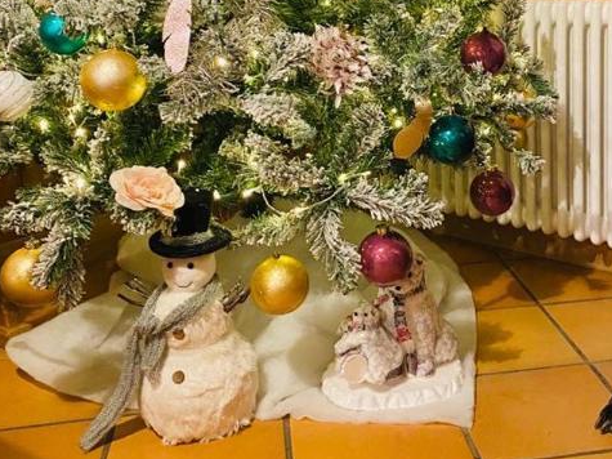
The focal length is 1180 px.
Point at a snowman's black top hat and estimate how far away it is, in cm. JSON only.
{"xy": [192, 230], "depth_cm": 186.7}
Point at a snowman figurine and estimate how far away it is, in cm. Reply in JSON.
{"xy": [187, 342], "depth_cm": 180.0}
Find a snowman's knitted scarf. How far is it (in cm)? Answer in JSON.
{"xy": [146, 355], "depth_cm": 179.9}
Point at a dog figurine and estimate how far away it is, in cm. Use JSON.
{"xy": [418, 322], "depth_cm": 192.4}
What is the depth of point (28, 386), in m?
1.989
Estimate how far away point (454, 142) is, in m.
1.884
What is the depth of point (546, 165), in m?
2.416
